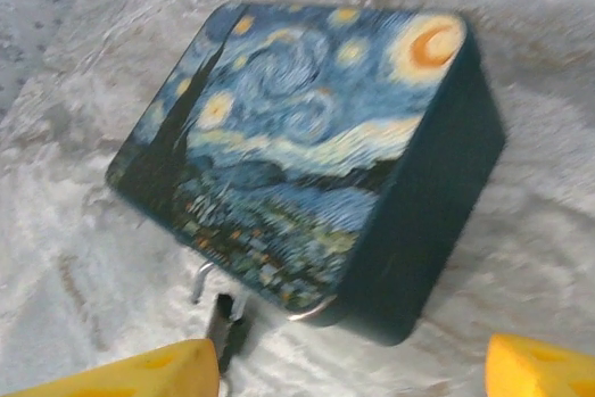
Considering only width, is the box at (312, 146) too wide to pass between fingers opened to 0.3 m?
(A) Yes
(B) No
B

Image question: is the padlock up or down from the box at (312, 146)?
(A) down
(B) up
A

